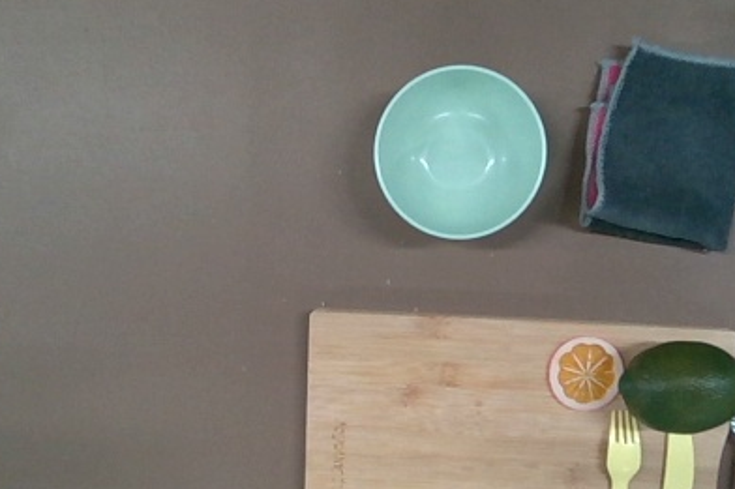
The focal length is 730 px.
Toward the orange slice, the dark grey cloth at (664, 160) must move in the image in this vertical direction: down.
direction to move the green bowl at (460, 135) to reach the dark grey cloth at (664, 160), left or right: right
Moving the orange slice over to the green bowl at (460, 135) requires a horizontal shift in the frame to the left.
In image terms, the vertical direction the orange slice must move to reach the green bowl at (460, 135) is up.
